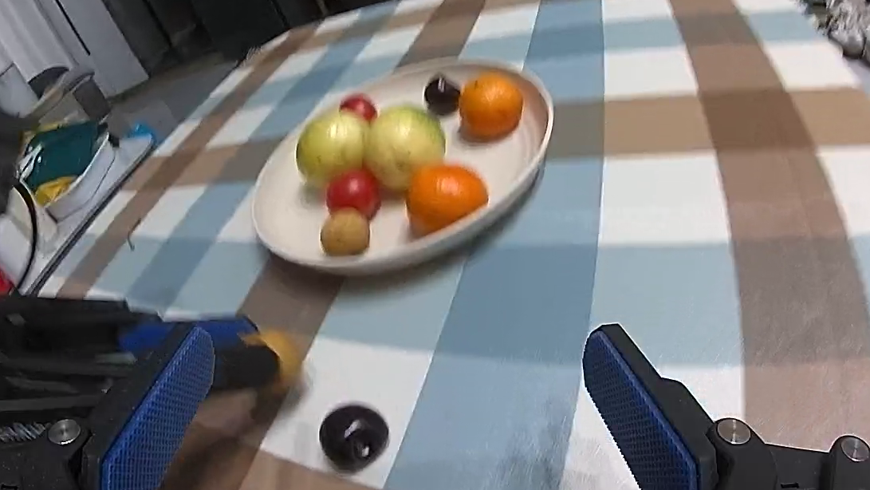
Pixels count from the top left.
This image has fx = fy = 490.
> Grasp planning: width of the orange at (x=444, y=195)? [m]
0.038 m
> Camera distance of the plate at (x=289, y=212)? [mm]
319 mm
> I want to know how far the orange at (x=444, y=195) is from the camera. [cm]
23.2 cm
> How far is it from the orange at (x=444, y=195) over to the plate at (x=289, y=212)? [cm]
12.9 cm
